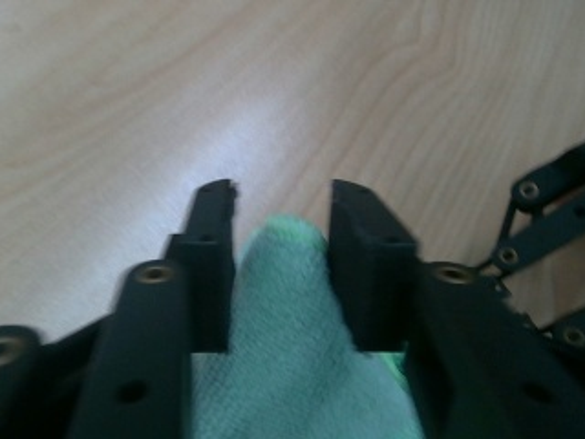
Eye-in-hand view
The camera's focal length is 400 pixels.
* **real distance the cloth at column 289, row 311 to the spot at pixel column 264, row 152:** 92 millimeters
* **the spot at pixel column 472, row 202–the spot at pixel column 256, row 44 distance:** 135 millimeters
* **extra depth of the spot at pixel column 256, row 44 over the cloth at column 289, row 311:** 93 millimeters
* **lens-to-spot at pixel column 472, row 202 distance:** 204 millimeters
